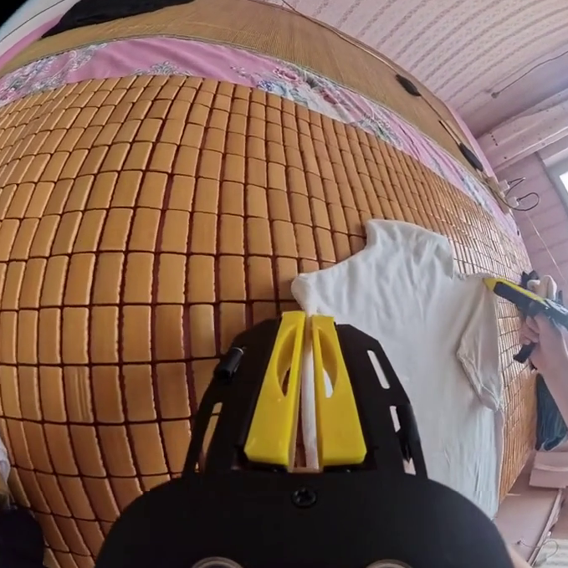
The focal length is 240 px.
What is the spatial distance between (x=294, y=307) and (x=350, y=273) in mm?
80

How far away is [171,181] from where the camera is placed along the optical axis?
203 mm

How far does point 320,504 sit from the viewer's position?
0.038 metres

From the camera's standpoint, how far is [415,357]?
26.6cm

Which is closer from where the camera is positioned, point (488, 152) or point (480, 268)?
point (480, 268)

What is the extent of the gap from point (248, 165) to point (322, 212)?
9.9 cm

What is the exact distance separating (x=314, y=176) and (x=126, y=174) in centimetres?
21.0

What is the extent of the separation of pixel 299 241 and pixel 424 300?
0.661 feet

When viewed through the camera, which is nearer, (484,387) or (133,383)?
(133,383)

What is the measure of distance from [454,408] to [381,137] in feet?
1.695

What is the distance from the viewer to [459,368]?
0.295 m

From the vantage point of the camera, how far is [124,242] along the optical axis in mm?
170

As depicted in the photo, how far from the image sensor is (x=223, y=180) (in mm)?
228

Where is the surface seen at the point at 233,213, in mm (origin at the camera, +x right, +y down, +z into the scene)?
(-48, -66, 218)

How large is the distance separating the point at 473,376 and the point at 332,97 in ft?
1.922

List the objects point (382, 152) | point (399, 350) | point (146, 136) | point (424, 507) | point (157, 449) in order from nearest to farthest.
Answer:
point (424, 507) → point (157, 449) → point (146, 136) → point (399, 350) → point (382, 152)

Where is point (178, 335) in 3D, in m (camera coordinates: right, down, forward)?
(-0.080, 0.037, 0.166)

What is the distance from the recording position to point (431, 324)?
29.4 cm

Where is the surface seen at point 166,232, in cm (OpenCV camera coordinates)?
(-9.9, -4.4, 18.7)

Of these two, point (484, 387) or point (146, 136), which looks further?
point (484, 387)

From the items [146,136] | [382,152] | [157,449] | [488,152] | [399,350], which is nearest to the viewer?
[157,449]

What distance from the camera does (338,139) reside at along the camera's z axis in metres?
0.341

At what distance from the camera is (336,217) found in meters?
0.273
